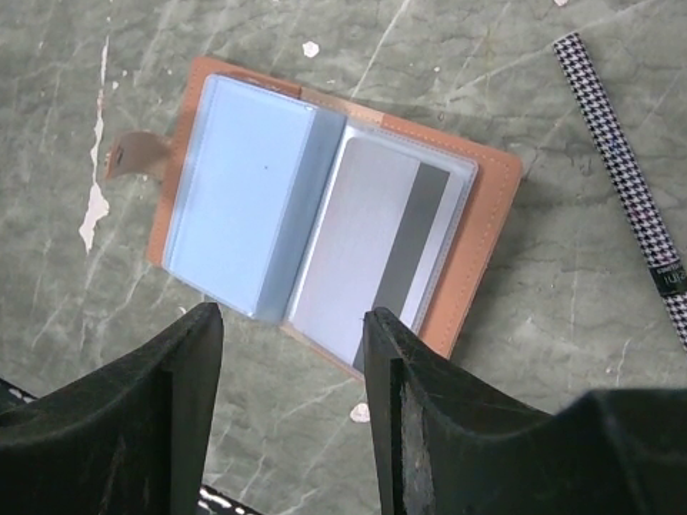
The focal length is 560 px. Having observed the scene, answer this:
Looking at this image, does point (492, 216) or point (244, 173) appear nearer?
point (492, 216)

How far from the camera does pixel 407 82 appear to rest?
0.222 meters

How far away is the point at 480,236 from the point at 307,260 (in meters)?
0.075

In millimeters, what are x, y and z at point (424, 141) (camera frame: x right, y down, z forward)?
(30, -43, 208)

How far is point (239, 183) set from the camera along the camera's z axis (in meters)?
0.243

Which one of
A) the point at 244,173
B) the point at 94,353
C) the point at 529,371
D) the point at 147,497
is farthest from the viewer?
the point at 94,353

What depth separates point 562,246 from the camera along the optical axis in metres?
0.209

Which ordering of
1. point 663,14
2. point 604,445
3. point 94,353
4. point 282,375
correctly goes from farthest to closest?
point 94,353, point 282,375, point 663,14, point 604,445

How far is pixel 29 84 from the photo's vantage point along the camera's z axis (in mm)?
302

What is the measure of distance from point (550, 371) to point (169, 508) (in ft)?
0.525

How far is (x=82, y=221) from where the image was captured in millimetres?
301

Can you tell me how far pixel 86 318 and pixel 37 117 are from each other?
116 mm

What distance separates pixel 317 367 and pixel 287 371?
0.63 inches

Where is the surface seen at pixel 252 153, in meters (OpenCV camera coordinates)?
(-0.039, -0.045, 0.238)

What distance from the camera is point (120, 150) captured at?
0.236 metres

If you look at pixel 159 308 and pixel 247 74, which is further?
pixel 159 308

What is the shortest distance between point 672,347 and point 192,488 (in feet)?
0.553

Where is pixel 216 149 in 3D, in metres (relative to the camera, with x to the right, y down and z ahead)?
(-0.057, -0.048, 0.246)

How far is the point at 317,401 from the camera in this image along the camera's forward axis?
0.258m

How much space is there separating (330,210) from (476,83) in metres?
0.074

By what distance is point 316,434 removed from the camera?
0.261m

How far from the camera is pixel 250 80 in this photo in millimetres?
244

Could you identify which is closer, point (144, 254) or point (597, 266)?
point (597, 266)
